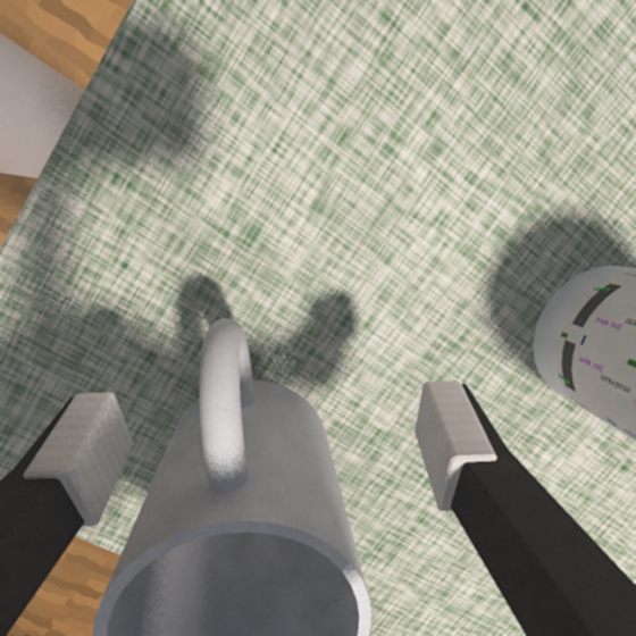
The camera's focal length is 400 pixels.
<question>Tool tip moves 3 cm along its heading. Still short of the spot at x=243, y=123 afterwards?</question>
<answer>yes</answer>
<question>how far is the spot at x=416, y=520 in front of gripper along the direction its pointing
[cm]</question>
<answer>3.1 cm</answer>
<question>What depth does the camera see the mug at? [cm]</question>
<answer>9.6 cm</answer>
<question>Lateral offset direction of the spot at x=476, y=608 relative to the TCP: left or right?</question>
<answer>right</answer>
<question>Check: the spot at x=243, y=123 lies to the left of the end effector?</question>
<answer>yes</answer>
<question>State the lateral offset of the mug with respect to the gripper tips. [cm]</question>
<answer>left by 0.8 cm</answer>
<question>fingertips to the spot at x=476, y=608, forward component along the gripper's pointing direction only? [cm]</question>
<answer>1.5 cm</answer>
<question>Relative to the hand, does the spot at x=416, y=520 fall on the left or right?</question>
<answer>right</answer>
